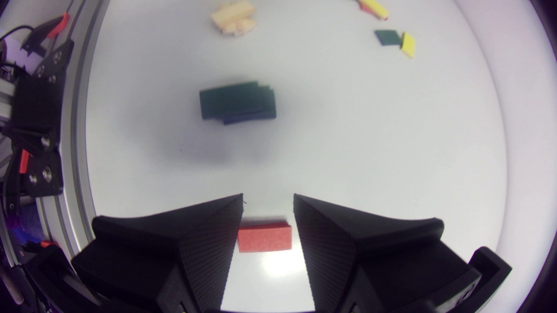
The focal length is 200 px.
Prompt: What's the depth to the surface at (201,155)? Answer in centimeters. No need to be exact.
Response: 15 cm

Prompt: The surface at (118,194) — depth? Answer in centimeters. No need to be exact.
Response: 14 cm

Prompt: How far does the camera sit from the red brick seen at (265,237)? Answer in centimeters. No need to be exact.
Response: 15 cm

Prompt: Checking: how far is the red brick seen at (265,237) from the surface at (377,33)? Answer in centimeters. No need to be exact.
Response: 25 cm

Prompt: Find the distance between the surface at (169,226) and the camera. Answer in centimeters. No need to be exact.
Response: 6 cm

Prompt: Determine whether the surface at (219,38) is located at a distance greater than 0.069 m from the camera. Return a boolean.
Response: True

